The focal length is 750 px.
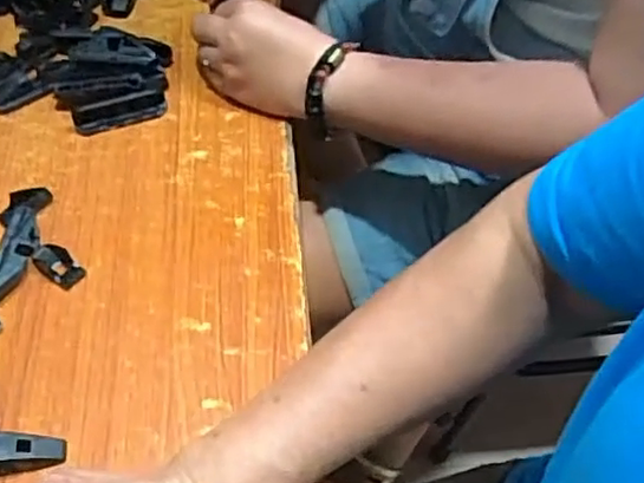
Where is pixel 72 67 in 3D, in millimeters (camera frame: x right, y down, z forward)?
(-208, -144, 623)

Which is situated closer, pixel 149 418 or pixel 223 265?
pixel 149 418

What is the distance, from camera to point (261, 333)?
476 millimetres

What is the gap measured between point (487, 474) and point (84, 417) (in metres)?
0.29

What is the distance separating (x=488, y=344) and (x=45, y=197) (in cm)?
34.4

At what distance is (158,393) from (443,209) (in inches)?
11.83

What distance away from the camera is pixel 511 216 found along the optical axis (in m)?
0.38

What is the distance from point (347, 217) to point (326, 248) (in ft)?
0.10

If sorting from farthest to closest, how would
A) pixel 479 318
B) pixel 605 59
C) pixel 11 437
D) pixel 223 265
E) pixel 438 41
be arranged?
1. pixel 438 41
2. pixel 223 265
3. pixel 605 59
4. pixel 11 437
5. pixel 479 318

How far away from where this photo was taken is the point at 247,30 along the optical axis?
576 mm

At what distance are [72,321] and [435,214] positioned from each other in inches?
12.17

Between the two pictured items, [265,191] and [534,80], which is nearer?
[534,80]

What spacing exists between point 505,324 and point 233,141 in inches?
11.62

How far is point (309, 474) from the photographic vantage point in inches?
14.51

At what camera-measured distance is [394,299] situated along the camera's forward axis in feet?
1.28

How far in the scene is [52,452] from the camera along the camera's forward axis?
420 millimetres

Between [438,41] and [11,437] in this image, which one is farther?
[438,41]

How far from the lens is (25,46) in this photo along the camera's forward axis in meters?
0.65

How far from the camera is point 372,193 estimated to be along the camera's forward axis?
2.182ft

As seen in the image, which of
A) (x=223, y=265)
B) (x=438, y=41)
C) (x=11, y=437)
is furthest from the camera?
(x=438, y=41)

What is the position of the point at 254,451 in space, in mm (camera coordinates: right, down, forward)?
(-34, 104, 365)

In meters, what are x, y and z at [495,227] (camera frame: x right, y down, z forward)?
(0.085, -0.006, 0.380)

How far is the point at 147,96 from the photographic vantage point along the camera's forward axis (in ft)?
1.98
